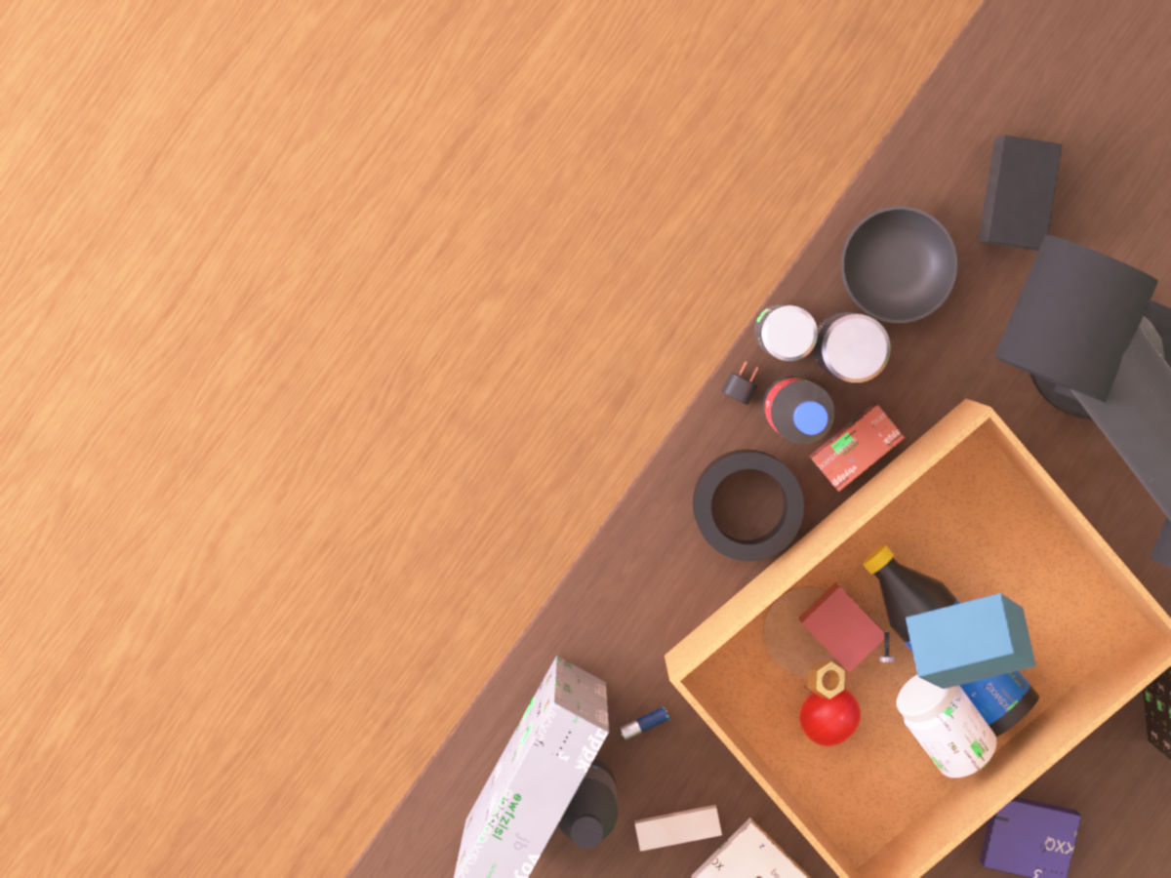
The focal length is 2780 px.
[request] hey which is further back, the block seen at (970, 641) or the surface at (690, 158)
[reply] The surface at (690, 158).
[request] Depth estimate for the jar seen at (947, 727), please. Measure in metres.
[reply] ~2.70 metres.
[request] Please tell me the depth of the nut seen at (834, 679) as seen from the camera. Measure in metres.
[reply] ~2.76 metres.
[request] What distance separates the nut seen at (834, 679) from the jar seen at (947, 727)? Measure in metres.
[reply] ~0.13 metres.
[request] What's the distance from my viewpoint to the box seen at (857, 447)? Measure in metres.
[reply] ~2.77 metres.
[request] Which one's further back, the surface at (819, 206) or the surface at (710, 704)?
[reply] The surface at (819, 206).
[request] Guess how far the surface at (874, 478) is from the lens. Measure in metres.
[reply] ~2.79 metres.
[request] depth of the surface at (864, 532)
Measure in metres.
[reply] ~2.81 metres.
